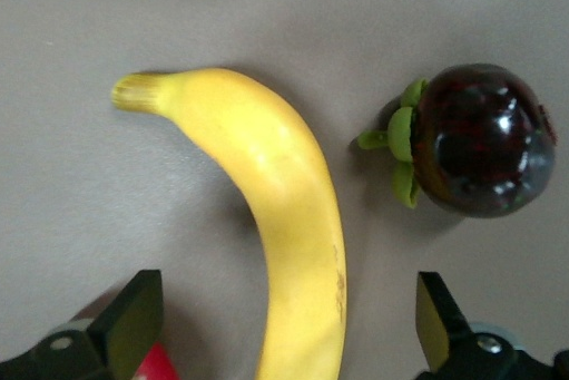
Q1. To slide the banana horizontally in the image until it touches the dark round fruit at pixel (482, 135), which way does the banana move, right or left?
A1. Right

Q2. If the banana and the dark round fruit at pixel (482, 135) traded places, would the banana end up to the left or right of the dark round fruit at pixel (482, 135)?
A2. Right

